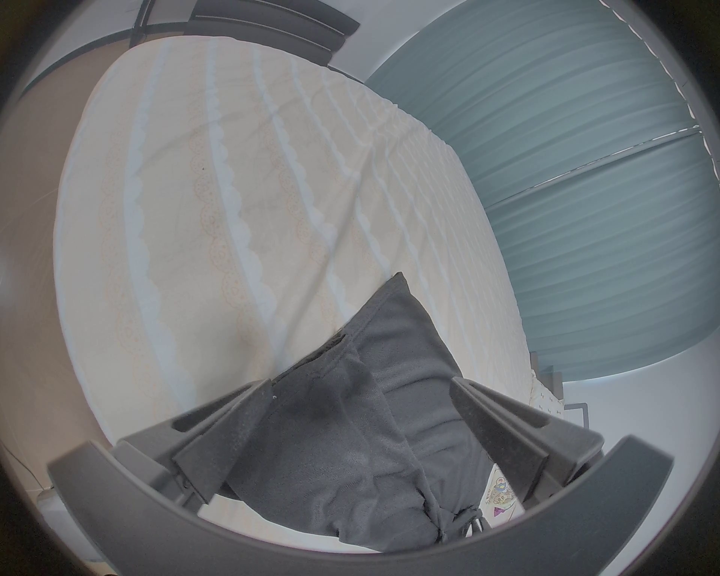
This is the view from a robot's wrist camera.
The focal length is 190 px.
Input: Is pixel 270,430 less than 4 centimetres from the camera?
Output: nope
Input: Is pixel 390,243 less than 10 centimetres from the camera?
Output: nope
Input: Is pixel 403,458 less than 7 centimetres from the camera?
Output: nope
Input: Is pixel 274,289 less than 40 centimetres from the camera?
Output: yep
Input: Is pixel 196,344 less than 7.6 centimetres from the camera?
Output: nope
Input: Is pixel 466,311 less than 50 centimetres from the camera?
Output: yep
Input: Less than 51 centimetres between the lens and pixel 489,160?
Output: nope
